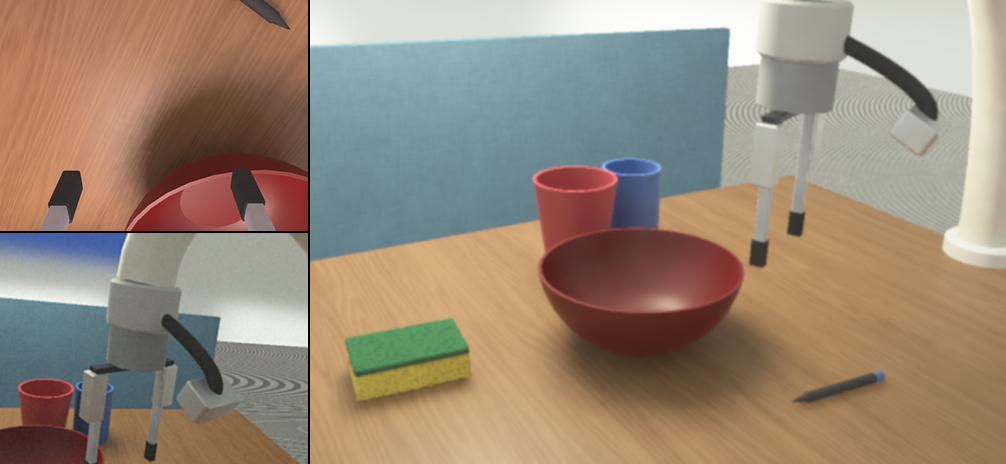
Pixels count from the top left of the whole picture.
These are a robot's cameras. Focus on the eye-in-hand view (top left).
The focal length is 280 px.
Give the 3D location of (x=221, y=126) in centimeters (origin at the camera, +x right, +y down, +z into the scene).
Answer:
(5.8, 1.0, 23.8)

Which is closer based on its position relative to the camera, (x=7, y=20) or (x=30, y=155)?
(x=7, y=20)

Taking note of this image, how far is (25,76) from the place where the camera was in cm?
21.5

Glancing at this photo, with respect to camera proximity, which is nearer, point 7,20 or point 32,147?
point 7,20

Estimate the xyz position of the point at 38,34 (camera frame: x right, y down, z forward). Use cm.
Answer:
(-8.2, -5.8, 20.0)

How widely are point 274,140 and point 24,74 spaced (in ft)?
0.706

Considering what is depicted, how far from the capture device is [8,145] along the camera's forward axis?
245 mm

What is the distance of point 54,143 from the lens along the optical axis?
0.244 m

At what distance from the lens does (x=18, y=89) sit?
22.0 cm

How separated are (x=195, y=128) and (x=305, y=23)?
4.45 inches

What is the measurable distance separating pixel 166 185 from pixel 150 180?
7.9 centimetres

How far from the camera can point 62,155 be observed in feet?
0.824

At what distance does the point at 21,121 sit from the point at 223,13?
0.597 feet

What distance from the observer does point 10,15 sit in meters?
0.194

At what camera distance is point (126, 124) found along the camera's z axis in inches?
9.30

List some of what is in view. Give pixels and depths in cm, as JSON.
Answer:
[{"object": "pen", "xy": [256, 5], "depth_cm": 18.4}, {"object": "bowl", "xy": [220, 217], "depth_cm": 28.5}]

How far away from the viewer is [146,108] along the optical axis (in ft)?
0.752
